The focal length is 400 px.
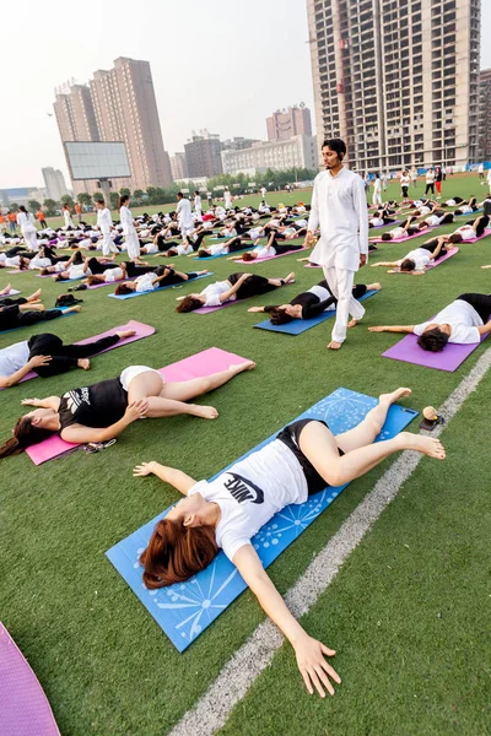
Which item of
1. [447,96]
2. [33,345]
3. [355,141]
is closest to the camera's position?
[33,345]

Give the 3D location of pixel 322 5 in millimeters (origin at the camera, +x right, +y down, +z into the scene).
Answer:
(13435, -63520, 70500)

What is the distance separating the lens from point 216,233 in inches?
619

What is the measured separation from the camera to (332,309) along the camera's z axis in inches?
242

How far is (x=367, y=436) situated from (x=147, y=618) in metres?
1.74

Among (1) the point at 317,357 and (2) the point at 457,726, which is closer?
(2) the point at 457,726

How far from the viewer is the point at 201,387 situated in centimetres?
401

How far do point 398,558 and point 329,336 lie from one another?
3.36 meters

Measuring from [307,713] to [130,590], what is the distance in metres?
1.06

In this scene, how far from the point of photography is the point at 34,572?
2.37m

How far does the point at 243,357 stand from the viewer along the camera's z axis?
4891mm

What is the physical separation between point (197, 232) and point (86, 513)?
1390 centimetres

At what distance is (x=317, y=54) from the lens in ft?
238

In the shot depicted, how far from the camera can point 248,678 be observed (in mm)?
1707

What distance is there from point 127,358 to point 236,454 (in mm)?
2747

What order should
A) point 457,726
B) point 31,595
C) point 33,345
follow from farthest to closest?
point 33,345, point 31,595, point 457,726

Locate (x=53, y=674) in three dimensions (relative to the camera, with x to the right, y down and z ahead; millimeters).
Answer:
(-880, 1403, 1844)

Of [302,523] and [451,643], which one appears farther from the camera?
[302,523]

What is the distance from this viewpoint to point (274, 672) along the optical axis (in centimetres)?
172

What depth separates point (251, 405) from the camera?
3.80m

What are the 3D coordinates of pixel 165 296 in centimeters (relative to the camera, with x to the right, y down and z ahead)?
(-165, -147, 825)

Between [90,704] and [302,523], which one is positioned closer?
[90,704]

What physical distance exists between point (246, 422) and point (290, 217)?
16.6 metres
